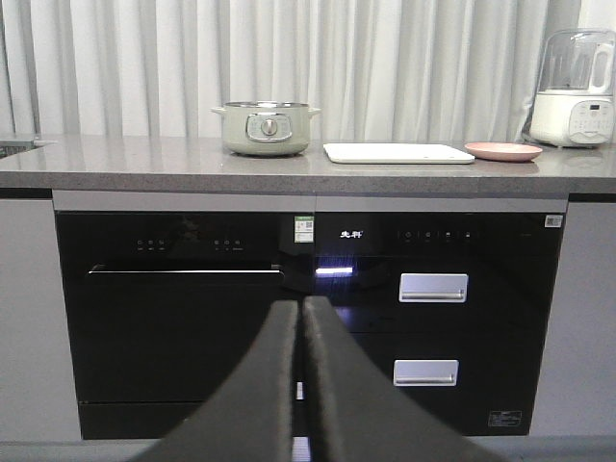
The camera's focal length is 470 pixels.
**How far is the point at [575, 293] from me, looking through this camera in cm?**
118.6 cm

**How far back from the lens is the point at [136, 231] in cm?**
103.8 cm

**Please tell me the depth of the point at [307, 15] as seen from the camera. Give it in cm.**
161.8 cm

